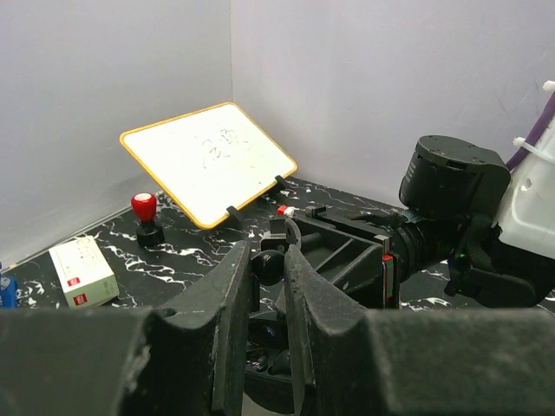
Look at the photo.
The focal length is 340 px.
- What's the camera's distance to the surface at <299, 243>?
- 25.5 cm
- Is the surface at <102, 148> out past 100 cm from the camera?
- no
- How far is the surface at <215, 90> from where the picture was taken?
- 75.9 cm
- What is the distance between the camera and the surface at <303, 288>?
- 9.5 cm
